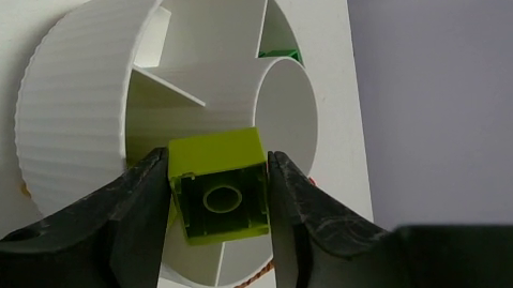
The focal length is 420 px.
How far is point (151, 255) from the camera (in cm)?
11.1
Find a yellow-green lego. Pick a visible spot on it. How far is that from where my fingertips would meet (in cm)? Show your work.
Where the fingertips would meet: at (218, 159), depth: about 14.9 cm
Yellow-green lego: at (216, 169), depth: about 13.2 cm
Ahead = object depth - fingertip depth = 13.2 - 14.9 = -1.7 cm
Right of the fingertips: about 0.0 cm
Down from the fingertips: about 0.1 cm
Total distance = sqrt(ahead^2 + right^2 + down^2) = sqrt((-1.7)^2 + 0.0^2 + 0.1^2) = 1.7 cm
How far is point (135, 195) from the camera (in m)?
0.099
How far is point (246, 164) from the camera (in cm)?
13.3
